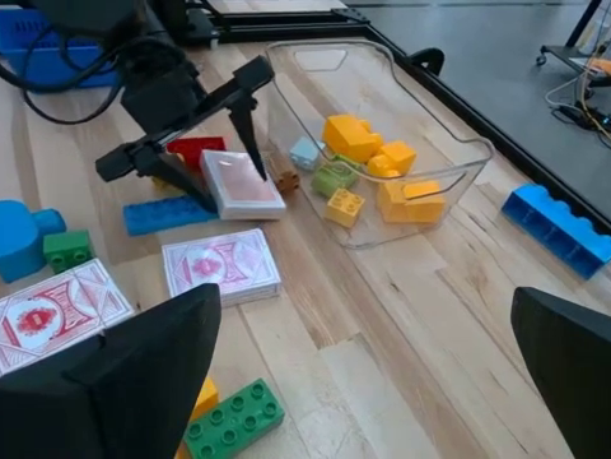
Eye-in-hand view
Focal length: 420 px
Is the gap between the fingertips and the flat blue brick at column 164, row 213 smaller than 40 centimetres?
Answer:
Yes.
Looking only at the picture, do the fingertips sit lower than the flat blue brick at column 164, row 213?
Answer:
Yes.
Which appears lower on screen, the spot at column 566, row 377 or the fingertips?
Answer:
The spot at column 566, row 377.
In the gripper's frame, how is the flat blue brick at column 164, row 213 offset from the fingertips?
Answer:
17.2 centimetres left, 7.0 centimetres down, 28.7 centimetres forward.
